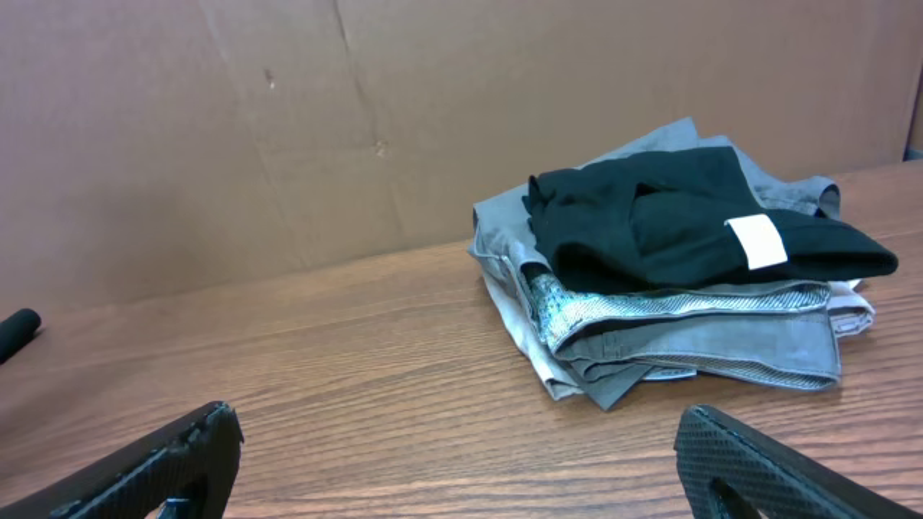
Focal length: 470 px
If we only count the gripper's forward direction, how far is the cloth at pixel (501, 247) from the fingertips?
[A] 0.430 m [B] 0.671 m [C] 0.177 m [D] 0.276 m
D
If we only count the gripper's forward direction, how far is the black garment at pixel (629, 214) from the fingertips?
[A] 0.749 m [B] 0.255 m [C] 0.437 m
B
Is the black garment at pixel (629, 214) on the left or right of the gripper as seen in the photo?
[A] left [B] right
B
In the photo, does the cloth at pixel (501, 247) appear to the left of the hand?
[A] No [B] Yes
A
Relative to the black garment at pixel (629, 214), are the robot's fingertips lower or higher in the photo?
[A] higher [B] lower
B
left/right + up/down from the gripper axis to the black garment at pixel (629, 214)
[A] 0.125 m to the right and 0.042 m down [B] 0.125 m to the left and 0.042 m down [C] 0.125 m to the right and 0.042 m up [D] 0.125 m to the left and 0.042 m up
A
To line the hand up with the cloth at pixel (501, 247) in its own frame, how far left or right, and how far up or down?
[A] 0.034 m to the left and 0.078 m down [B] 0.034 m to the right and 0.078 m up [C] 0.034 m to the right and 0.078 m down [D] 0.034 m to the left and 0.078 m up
C
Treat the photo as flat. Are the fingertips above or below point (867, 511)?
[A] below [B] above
B
